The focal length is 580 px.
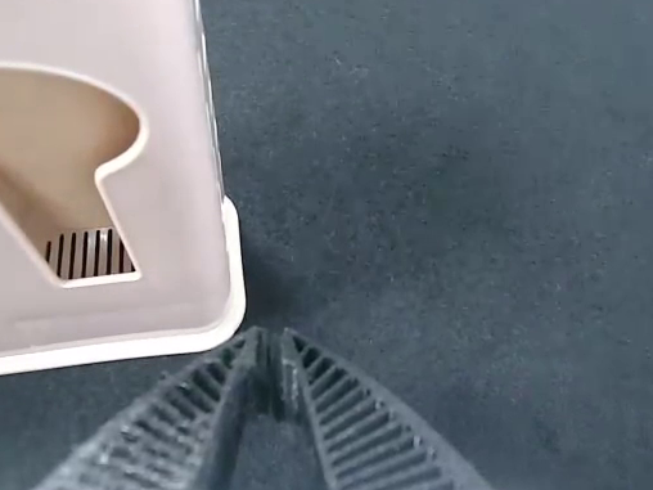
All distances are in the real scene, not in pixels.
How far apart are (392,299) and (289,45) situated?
0.426 ft

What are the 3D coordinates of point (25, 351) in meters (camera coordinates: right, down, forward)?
(-0.099, 0.035, 0.188)

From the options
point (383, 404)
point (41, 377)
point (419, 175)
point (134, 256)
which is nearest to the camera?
point (383, 404)

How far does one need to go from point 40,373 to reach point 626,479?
0.188 m

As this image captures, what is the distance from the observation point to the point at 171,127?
0.392 ft

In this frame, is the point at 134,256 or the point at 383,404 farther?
the point at 134,256

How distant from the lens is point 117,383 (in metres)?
0.188

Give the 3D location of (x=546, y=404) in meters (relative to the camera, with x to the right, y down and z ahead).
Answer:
(0.071, 0.052, 0.195)

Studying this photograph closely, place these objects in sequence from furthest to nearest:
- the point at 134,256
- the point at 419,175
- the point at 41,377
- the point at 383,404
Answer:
the point at 419,175 > the point at 41,377 > the point at 134,256 > the point at 383,404

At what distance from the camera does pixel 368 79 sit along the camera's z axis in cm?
25.8

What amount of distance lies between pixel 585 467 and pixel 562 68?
0.171 m

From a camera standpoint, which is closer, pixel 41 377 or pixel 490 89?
pixel 41 377

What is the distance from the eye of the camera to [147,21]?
100mm

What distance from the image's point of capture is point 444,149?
0.242 meters

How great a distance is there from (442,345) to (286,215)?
7.4cm

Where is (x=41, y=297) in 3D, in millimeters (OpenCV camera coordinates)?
(-79, 15, 158)

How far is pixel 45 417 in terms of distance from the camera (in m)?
0.181

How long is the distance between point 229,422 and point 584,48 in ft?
0.816

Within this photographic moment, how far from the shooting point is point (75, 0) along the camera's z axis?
87 millimetres

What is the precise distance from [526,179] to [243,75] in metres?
0.127

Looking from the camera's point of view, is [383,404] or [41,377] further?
[41,377]

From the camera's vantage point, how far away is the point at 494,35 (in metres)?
0.276

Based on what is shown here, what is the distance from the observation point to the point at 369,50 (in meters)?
0.267
